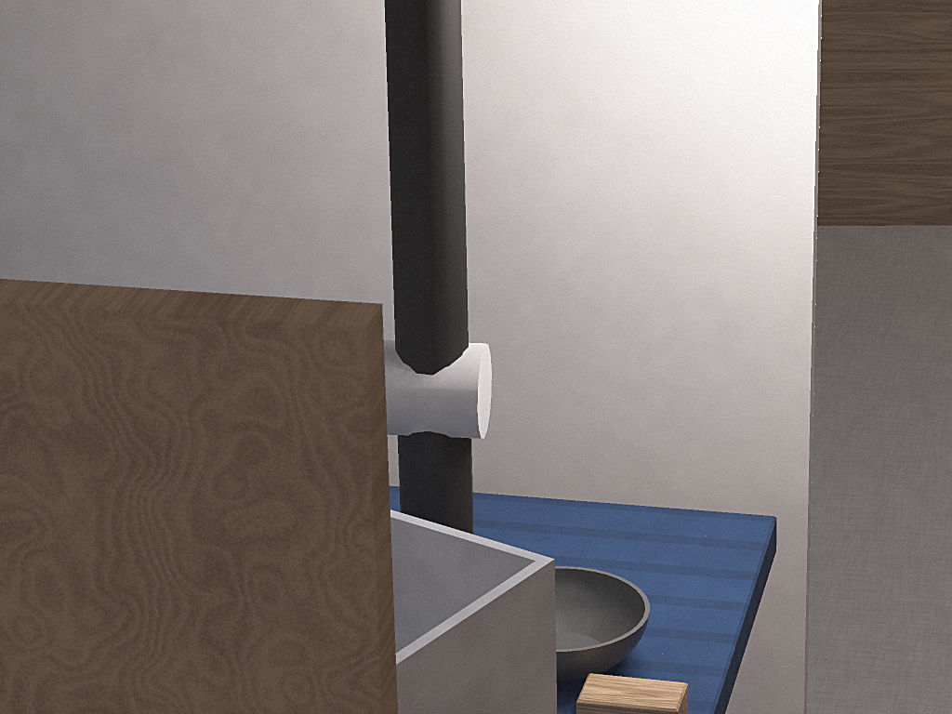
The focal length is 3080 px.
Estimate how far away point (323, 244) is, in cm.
225.8
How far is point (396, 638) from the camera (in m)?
1.690
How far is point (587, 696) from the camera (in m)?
1.874
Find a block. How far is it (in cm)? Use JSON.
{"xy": [631, 695], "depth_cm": 187.4}
